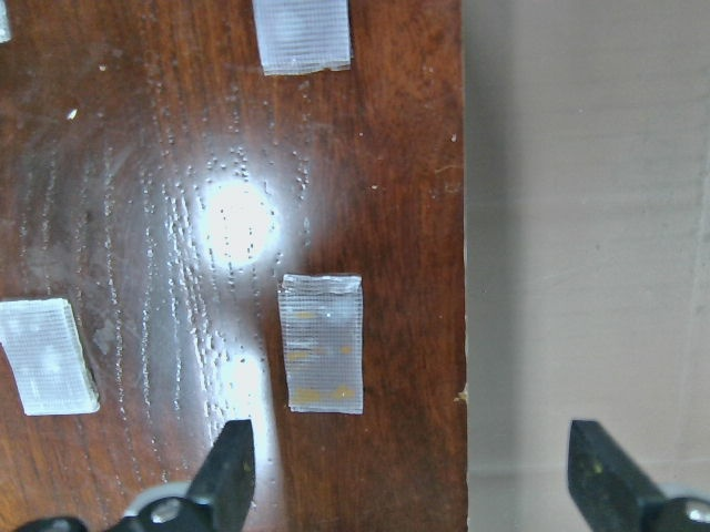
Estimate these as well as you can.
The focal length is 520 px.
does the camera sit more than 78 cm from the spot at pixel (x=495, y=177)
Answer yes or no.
No
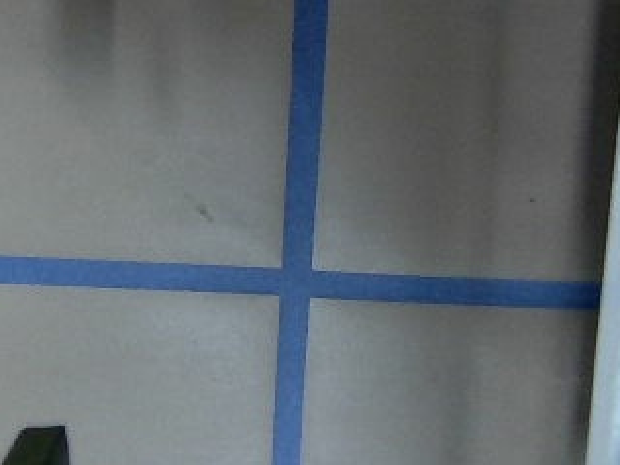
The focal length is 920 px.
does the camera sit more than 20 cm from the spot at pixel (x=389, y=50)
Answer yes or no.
Yes
